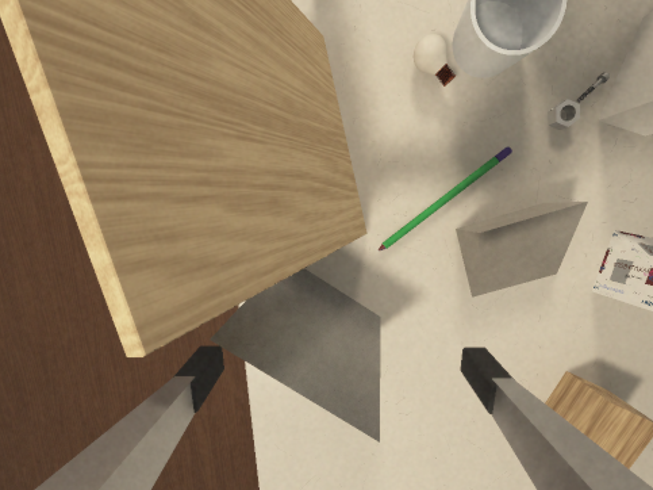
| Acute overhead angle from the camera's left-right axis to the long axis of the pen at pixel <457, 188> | 39 deg |
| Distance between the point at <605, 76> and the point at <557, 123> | 5cm |
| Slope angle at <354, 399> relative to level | 78 deg |
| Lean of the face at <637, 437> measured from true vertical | 90 deg |
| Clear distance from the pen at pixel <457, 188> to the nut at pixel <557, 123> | 4cm |
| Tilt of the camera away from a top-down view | 8 deg |
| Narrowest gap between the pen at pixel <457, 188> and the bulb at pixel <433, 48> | 7cm |
